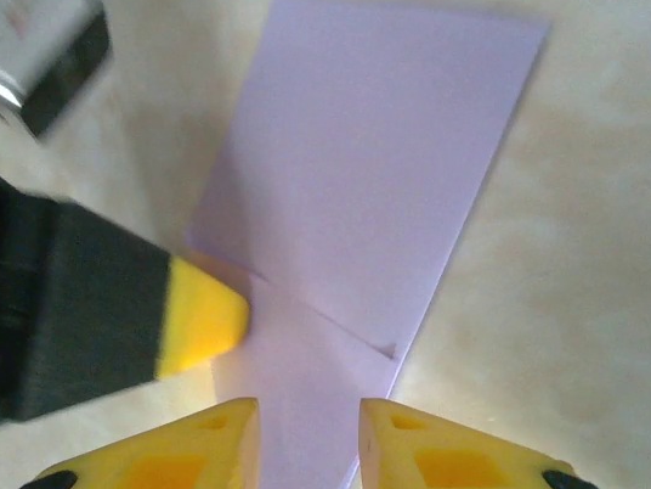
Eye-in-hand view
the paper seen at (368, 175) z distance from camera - 6 in.
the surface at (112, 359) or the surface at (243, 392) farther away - The surface at (243, 392).
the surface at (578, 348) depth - 5 in.
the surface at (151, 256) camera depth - 5 in.
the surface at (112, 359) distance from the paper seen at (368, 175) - 4 in.
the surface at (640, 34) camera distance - 4 in.
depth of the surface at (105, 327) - 5 in.
